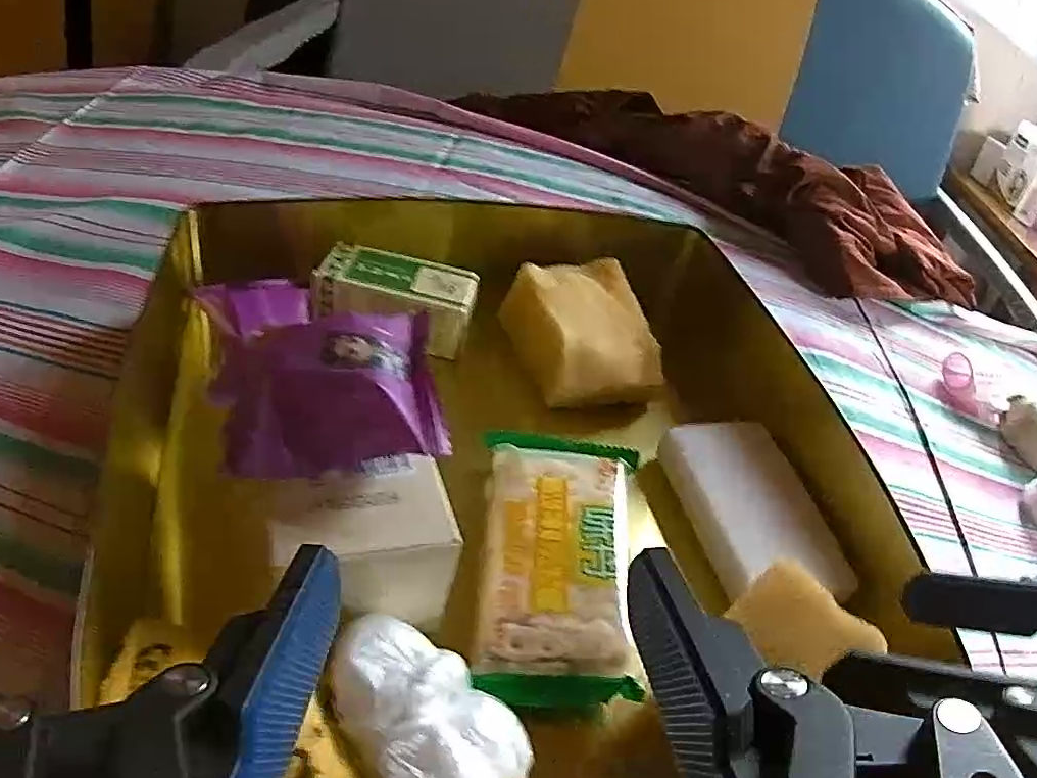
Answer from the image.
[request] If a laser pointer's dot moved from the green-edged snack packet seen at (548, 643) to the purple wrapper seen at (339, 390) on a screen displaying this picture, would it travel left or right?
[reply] Left
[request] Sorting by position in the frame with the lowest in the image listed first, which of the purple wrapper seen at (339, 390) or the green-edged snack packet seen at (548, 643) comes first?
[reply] The green-edged snack packet
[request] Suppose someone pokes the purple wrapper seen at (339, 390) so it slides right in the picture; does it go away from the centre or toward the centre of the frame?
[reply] Toward the centre
